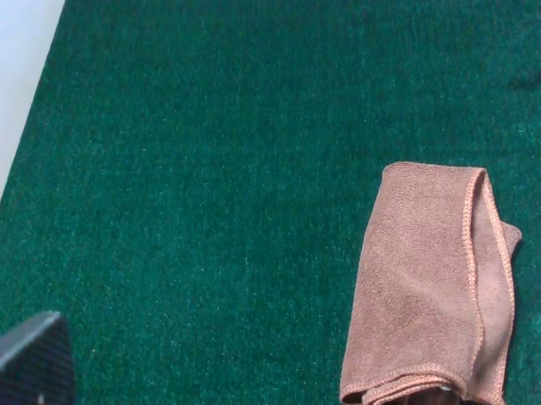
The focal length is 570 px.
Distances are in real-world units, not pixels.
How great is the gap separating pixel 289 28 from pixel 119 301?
0.943 feet

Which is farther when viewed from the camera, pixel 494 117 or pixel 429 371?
pixel 494 117

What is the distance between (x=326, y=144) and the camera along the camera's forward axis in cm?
45.4

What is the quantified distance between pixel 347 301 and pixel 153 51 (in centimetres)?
29.0

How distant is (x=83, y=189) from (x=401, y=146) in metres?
0.247

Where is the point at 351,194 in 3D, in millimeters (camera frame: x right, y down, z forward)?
(61, -6, 428)

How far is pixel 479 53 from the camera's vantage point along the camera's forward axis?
496 millimetres

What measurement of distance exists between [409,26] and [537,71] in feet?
0.380

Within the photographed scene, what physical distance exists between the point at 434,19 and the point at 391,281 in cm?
28.1

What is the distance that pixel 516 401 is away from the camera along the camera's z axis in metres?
0.344

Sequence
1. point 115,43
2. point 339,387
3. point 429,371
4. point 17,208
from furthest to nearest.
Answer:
point 115,43
point 17,208
point 339,387
point 429,371

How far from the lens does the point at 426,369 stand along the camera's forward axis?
12.06 inches

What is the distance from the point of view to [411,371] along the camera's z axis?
0.309m

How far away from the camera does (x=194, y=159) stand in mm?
455

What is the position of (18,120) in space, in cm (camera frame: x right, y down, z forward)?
(-21.0, -6.8, 48.9)

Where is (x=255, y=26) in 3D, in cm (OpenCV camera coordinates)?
(-1.4, -16.2, 53.2)

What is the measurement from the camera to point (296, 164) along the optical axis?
446mm

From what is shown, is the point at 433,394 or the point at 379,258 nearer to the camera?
the point at 433,394

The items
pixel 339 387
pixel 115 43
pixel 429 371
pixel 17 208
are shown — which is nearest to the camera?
pixel 429 371

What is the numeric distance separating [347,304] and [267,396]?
7.9cm

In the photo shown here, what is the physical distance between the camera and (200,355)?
0.370 meters

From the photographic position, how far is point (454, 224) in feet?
1.211
